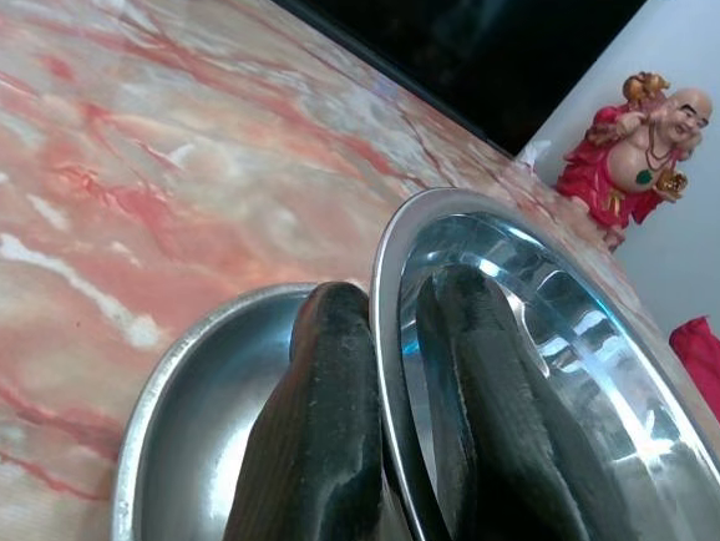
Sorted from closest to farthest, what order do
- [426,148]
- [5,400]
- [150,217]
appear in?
[5,400] → [150,217] → [426,148]

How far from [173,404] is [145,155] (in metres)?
0.185

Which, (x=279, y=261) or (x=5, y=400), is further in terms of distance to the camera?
(x=279, y=261)

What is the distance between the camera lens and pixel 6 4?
32.8cm

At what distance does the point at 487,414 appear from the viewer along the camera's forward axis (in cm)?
6.2

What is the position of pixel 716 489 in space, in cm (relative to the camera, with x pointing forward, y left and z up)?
(16.3, -11.7, -7.2)

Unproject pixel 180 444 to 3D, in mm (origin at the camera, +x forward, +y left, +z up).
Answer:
(148, 53, -52)

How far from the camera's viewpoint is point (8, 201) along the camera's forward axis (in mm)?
212

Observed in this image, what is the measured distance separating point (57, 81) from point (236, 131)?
114 mm

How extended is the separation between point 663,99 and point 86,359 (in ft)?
4.772

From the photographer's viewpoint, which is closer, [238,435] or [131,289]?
[238,435]

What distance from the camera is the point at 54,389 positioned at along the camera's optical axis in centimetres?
16.5

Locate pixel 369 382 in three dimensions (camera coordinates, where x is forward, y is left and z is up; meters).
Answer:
(0.067, -0.001, -0.015)

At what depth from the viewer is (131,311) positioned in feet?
0.669

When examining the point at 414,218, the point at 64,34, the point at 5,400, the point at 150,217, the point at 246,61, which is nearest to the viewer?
the point at 414,218

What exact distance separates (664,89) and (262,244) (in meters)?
1.361

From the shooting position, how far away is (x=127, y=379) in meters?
0.181

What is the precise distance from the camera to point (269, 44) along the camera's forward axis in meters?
0.571

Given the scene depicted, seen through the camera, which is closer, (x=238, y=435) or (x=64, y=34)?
(x=238, y=435)

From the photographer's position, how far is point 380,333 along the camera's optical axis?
81 millimetres

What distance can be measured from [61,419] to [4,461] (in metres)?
0.019

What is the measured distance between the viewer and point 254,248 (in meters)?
0.278

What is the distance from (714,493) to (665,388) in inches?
1.38
